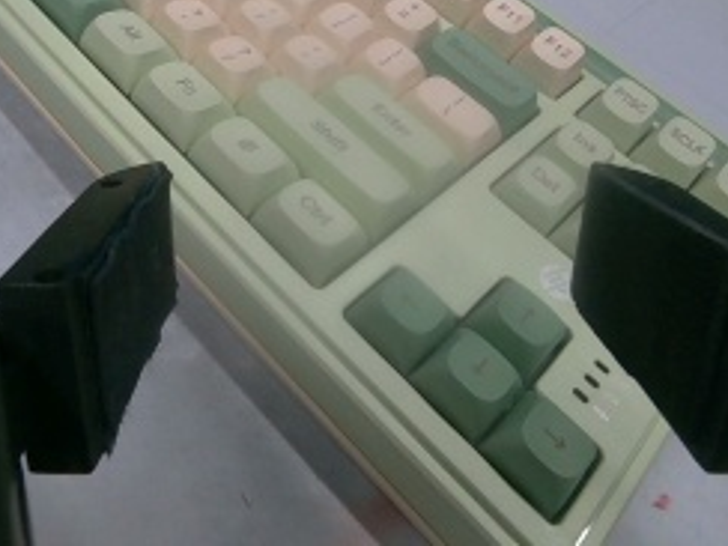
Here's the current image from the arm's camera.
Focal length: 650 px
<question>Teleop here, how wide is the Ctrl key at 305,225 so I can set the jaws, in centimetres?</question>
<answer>I'd say 2.2cm.</answer>
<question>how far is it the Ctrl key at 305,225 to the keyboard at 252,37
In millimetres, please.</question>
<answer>My estimate is 66mm.</answer>
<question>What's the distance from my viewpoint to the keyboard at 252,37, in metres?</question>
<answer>Depth: 0.183m.</answer>
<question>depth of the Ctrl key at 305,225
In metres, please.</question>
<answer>Depth: 0.144m.</answer>
